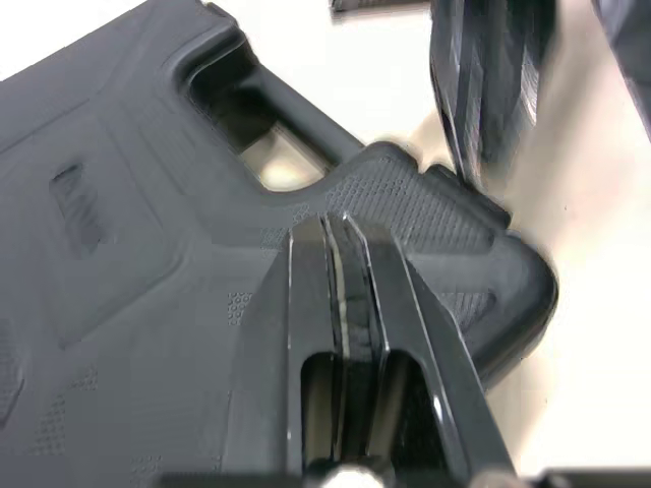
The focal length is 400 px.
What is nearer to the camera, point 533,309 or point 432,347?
point 432,347

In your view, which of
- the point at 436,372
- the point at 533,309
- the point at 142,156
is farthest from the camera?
the point at 142,156

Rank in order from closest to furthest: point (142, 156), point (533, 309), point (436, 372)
point (436, 372) < point (533, 309) < point (142, 156)

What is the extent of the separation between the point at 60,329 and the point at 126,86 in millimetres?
119

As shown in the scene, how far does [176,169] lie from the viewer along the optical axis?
0.510ft

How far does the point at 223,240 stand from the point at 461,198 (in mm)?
78

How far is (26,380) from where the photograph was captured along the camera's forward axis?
132 mm

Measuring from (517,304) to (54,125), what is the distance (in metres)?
0.209

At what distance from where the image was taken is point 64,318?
5.39 inches

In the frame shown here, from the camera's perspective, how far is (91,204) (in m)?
0.158

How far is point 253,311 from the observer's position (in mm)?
65

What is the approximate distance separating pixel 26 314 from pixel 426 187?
145mm

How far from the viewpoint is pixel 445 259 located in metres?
0.114

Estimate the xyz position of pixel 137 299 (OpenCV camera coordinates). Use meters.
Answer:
(-0.063, 0.019, 0.133)

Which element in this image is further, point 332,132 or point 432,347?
point 332,132

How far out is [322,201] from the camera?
5.15 inches

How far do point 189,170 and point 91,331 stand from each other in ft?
0.219

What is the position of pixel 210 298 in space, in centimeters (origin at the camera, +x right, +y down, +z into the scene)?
(-3.7, 1.8, 12.7)

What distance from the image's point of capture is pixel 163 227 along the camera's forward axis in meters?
0.143

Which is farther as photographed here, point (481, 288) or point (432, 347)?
point (481, 288)

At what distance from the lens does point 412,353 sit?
0.056m

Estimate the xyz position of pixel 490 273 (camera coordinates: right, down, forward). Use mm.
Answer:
(46, 9, 111)

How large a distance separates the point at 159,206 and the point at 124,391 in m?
0.065
